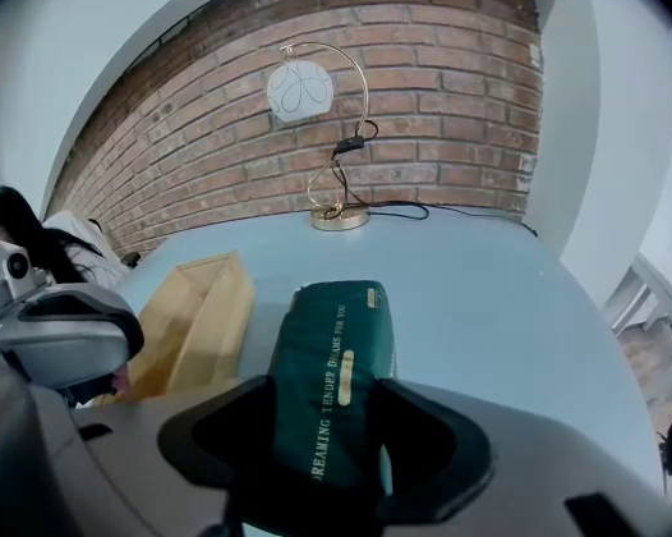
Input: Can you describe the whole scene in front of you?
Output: A pale blue tabletop stands against a brick wall, with a gold-coloured lamp with a curved stem and a white shade near the back. An open wooden box sits on the left, and a dark green packet with printed lettering is between the gripper's jaws. Part of a person with dark hair and another device can be seen at the left edge.
Input: please estimate depth for pixel <466, 207>
No need to be exact.
Output: ~497 mm.
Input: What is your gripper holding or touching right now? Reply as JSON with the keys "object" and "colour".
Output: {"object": "soft packet", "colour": "dark green"}
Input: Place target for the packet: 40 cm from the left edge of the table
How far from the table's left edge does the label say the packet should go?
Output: The label says the packet should go 40 cm from the left edge of the table.
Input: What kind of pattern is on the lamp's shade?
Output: Looping, petal-like outlines
Input: Camera distance of pixel <270, 224>? No need to be exact.
Output: ~546 mm.
